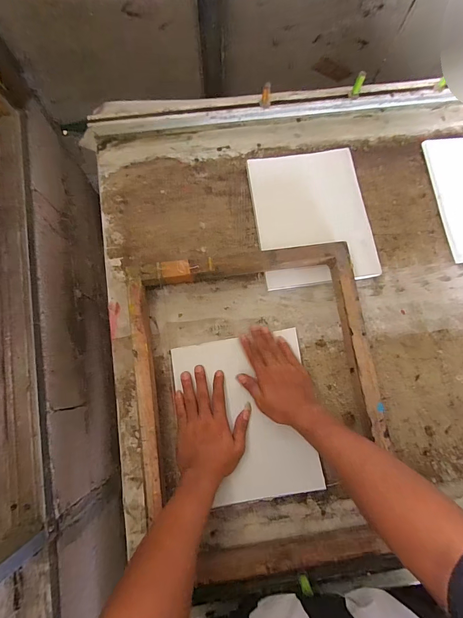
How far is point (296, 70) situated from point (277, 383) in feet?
3.127

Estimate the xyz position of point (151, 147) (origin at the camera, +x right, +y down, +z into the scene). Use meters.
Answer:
(-0.163, -0.329, 0.682)

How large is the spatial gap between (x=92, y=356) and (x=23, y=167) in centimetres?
54.9

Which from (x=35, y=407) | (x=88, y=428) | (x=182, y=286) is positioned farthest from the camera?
(x=88, y=428)

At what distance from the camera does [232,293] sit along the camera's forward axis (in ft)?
2.067

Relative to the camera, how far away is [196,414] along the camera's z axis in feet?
1.836

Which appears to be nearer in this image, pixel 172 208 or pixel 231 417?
pixel 231 417

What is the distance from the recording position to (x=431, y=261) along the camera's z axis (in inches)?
25.31

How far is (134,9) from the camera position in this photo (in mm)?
807

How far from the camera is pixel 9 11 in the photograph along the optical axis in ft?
2.629

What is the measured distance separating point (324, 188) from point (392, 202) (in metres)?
0.142

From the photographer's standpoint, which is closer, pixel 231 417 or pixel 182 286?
pixel 231 417

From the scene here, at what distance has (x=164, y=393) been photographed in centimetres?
58.7

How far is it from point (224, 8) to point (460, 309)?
870 mm

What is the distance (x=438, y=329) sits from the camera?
0.617 m

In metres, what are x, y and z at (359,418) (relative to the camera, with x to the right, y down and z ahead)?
(0.223, 0.190, 0.583)

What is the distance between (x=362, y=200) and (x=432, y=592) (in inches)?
23.30

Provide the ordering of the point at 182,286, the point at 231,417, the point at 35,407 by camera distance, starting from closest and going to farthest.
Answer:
the point at 231,417
the point at 182,286
the point at 35,407

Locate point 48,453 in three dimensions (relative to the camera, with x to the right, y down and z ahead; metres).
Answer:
(-0.409, 0.321, 0.745)

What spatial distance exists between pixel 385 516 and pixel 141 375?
15.42 inches

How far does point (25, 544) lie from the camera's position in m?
0.642

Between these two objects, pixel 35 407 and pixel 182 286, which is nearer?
pixel 182 286

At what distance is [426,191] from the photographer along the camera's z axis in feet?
2.218
